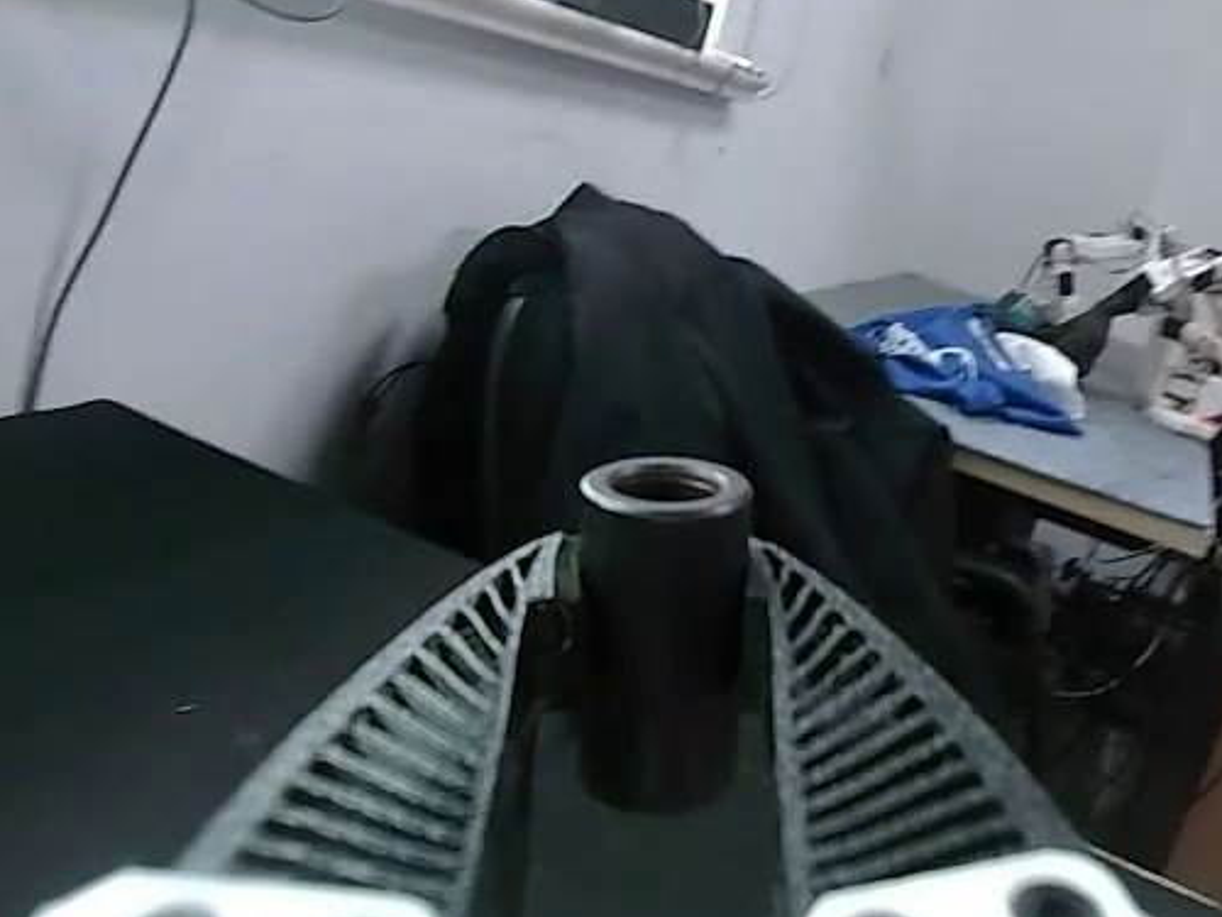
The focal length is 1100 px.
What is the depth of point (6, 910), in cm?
27.5
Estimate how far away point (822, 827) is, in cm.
8.9
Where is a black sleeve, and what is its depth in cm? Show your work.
Pixel: (658, 656)
Endpoints: (649, 810), (668, 458)
Size in the image = √((668 − 649)² + (810 − 458)²) = 353 px
True size ≈ 4.3 cm
Depth = focal length × true size ÷ size in the image = 1100 × 4.3 ÷ 353 = 13.4 cm
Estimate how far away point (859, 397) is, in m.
1.001
